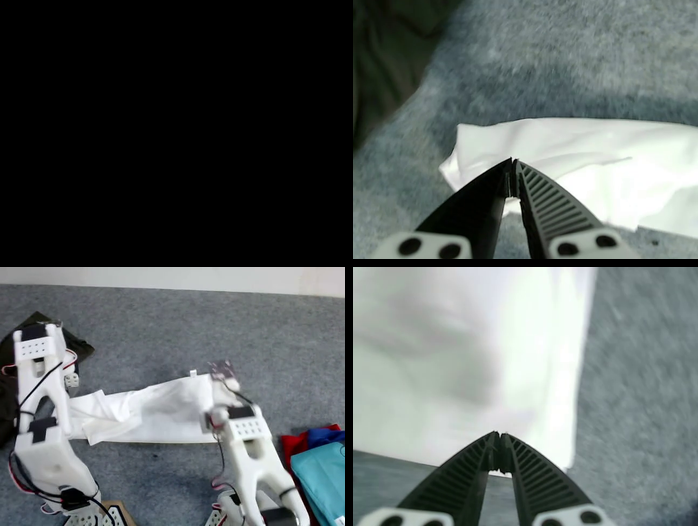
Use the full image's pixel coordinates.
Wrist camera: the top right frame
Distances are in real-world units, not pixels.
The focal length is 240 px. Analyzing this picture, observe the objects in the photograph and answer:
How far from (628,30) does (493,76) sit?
0.080 m

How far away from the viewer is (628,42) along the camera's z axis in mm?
138

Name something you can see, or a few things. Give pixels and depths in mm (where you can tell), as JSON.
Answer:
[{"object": "dark shirt", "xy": [384, 54], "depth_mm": 139}, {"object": "white shirt", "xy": [595, 156]}]

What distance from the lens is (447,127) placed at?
0.171 metres

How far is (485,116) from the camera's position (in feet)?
0.544

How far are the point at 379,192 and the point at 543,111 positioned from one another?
0.156m

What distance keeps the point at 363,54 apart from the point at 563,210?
0.136 meters

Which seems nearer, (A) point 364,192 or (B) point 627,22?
(B) point 627,22

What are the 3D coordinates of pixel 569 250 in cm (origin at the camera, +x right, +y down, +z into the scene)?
(1.4, 3.6, 7.2)

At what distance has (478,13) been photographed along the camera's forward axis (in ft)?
0.436

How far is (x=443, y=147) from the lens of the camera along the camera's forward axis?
0.180m

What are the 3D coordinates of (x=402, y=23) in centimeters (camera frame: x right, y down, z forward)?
(-6.3, -5.5, 13.1)

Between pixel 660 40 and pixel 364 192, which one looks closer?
pixel 660 40

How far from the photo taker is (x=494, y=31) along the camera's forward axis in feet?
0.451

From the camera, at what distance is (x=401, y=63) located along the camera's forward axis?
0.467ft

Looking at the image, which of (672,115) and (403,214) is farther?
(403,214)

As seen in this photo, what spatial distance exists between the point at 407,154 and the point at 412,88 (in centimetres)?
5.7

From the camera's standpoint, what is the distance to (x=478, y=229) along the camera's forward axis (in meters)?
0.081
